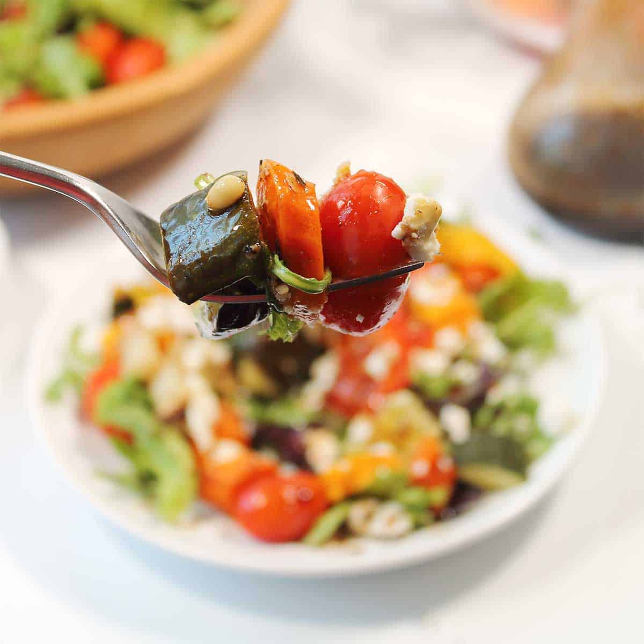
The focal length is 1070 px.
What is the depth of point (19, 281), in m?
0.41
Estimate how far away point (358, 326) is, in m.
0.24
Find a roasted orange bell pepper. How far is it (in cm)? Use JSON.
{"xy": [290, 218], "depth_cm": 23.0}
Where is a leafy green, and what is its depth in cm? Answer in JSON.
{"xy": [151, 447], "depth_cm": 33.2}
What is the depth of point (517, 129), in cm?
43.3
